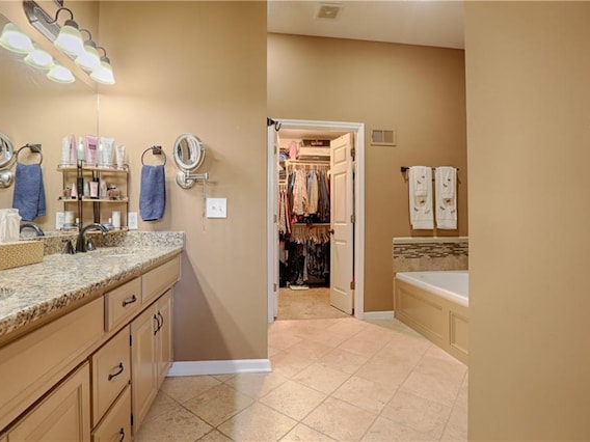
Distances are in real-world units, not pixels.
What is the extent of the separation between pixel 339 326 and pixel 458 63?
10.9 feet

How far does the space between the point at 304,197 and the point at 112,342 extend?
3744mm

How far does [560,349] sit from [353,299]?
265 cm

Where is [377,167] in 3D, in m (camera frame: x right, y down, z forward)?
(0.92, -0.60, 3.21)

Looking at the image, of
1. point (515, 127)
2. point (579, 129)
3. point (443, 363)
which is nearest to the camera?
point (579, 129)

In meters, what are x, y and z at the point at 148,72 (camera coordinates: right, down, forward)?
(-1.04, -1.05, 2.00)

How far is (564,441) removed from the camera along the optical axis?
0.67 meters

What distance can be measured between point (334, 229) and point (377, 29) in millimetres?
2215

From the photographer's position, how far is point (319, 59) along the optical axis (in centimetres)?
310

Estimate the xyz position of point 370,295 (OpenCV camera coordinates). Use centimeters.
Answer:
(84, 83, 321)

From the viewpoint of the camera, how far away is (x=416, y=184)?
320cm

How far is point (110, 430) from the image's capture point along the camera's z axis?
41.9 inches

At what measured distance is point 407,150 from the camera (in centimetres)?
327

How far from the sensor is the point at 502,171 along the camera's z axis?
87 cm

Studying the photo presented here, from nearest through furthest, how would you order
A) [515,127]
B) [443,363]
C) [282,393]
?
[515,127] → [282,393] → [443,363]

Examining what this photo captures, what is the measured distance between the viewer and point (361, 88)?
3.18 meters

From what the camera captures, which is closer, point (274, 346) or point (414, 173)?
point (274, 346)

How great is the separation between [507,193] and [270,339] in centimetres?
230

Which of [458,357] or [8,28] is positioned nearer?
[8,28]

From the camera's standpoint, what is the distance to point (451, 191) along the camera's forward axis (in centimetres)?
328

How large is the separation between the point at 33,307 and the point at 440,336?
2730 mm

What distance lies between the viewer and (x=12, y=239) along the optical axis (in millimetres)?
1200
